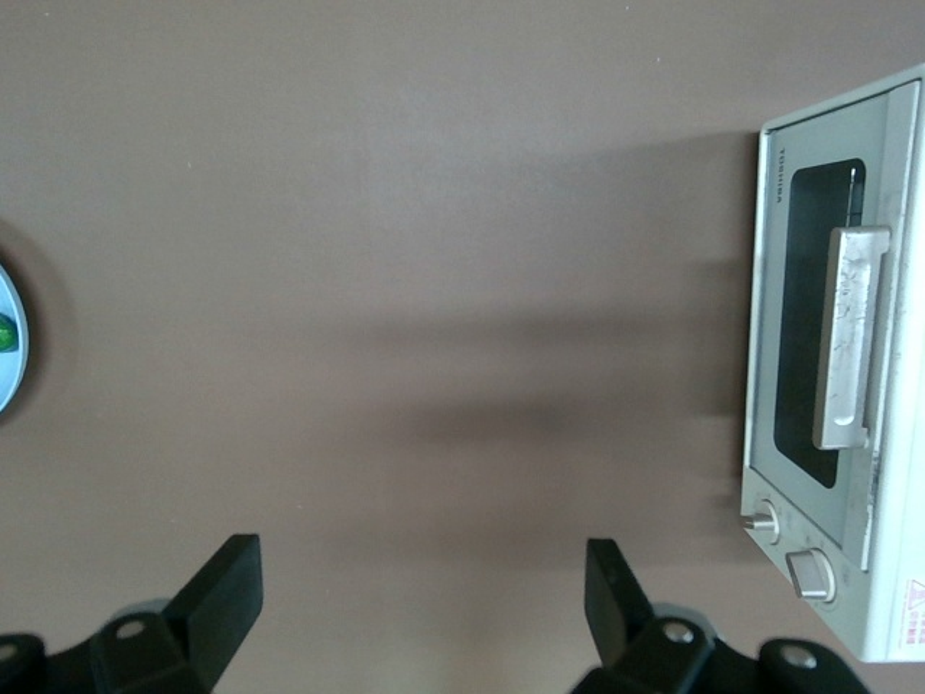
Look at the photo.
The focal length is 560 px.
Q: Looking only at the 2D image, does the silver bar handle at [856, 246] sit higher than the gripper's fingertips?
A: yes
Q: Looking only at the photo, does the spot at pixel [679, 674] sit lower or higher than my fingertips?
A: lower
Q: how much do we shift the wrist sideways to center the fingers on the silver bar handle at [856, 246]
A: right by 22.8 cm
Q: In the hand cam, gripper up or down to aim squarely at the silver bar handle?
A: up
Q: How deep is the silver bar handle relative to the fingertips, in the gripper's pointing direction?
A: 17.2 cm
